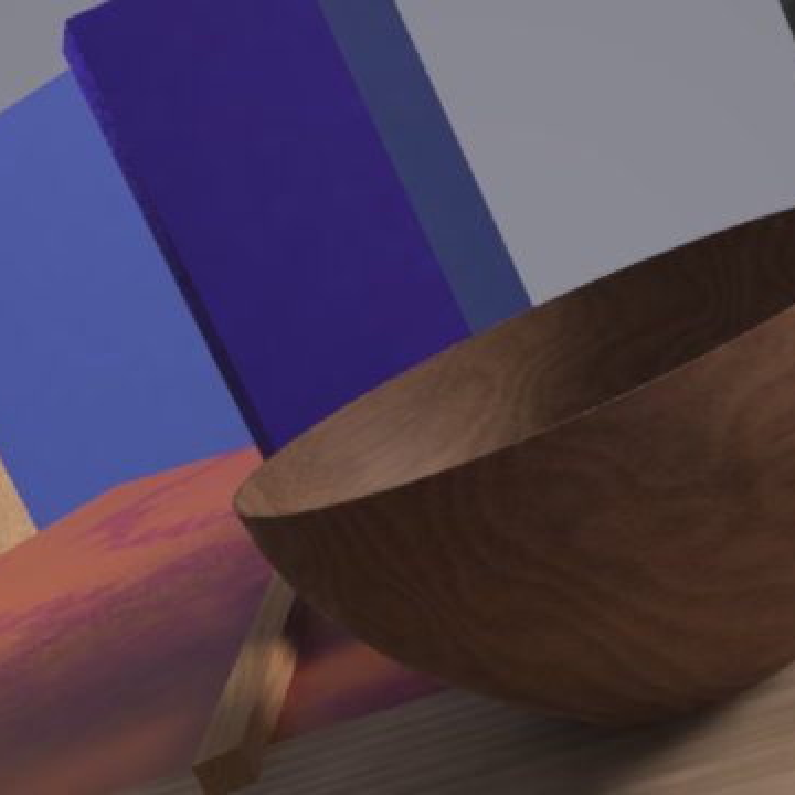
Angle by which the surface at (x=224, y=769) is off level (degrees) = 89°
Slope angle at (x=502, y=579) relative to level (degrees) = 67°
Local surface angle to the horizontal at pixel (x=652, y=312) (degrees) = 76°
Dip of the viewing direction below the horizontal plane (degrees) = 8°
